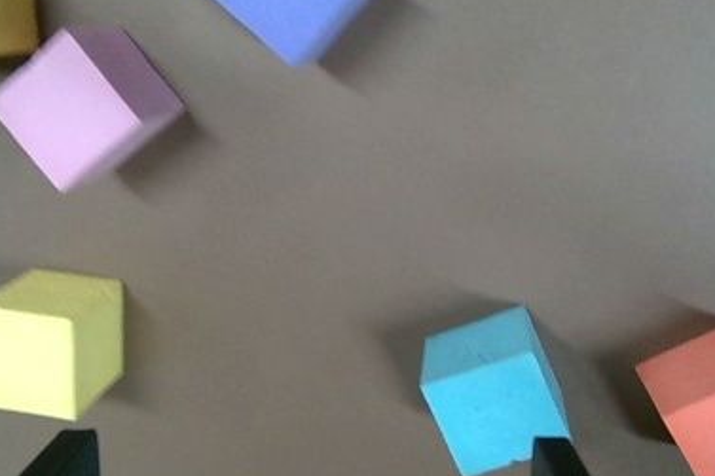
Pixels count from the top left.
Question: To avoid the purple block at [84, 103], does the gripper go right or left?
A) right B) left
Answer: A

Question: With the yellow cube at [50, 329] as the reference, is the purple block at [84, 103] down or up on screen?
A) up B) down
Answer: A

Question: After a forward step of 10 centimeters, would the gripper's fingertips sit beyond the purple block at [84, 103]?
A) Yes B) No
Answer: B

Question: Which side of the yellow cube at [50, 329] are the gripper jaws on in the image, right or left?
A) right B) left
Answer: A

